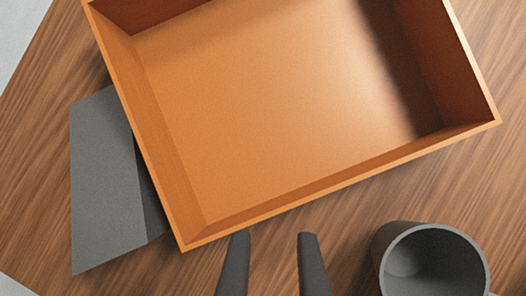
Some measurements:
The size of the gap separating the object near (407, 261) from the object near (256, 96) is 0.05 m.
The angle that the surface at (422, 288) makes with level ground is 81 degrees.
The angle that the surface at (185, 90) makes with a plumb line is 90 degrees.
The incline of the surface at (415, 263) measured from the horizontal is 0 degrees.
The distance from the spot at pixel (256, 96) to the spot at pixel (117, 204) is 0.16 m.
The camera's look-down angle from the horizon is 86 degrees.
